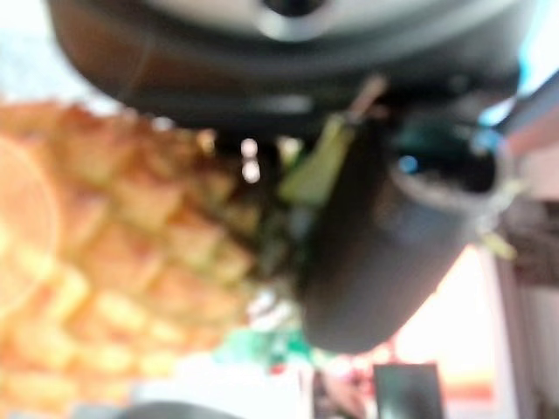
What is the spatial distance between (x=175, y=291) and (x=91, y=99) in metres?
0.199

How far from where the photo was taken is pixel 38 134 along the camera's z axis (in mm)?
75

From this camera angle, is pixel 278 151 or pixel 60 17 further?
pixel 278 151

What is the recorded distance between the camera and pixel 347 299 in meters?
0.097

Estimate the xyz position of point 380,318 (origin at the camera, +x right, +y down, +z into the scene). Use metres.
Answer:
(0.034, 0.038, 0.102)

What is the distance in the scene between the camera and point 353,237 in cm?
7.3

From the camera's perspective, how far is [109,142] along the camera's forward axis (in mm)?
81

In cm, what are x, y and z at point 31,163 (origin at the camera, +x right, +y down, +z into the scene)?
(-7.2, -1.5, 7.2)

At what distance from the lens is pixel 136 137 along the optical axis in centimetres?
8.5

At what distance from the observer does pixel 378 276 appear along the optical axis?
0.278 ft

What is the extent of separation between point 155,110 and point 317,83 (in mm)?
40

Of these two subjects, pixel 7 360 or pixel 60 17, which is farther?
pixel 7 360

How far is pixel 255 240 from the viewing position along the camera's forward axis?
3.95 inches

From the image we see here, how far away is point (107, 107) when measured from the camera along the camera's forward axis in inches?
8.28

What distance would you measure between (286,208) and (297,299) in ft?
0.126

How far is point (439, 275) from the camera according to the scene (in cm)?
8.5

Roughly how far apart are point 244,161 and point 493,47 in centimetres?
7.8

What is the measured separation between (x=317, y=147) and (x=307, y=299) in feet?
0.203

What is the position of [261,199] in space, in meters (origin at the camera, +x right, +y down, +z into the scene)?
(-0.012, -0.008, 0.102)
